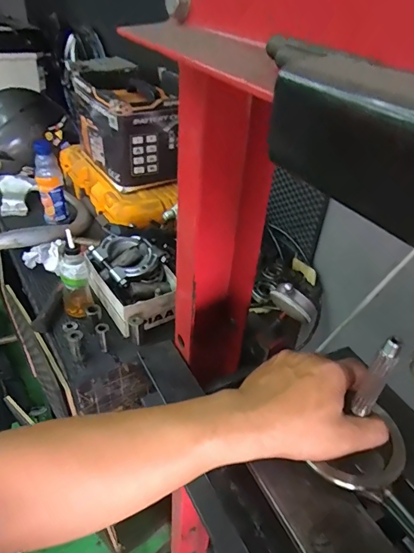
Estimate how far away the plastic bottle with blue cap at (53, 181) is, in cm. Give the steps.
Edge pixels: (42, 138), (56, 224)
Actual span ≈ 22.3 cm
Span in the image = sqrt((56 - 42)^2 + (224 - 138)^2) = 87 px
Focal length ≈ 400 px
Depth = focal length * actual span / span in the image = 400 * 22.3 / 87 = 102.5 cm
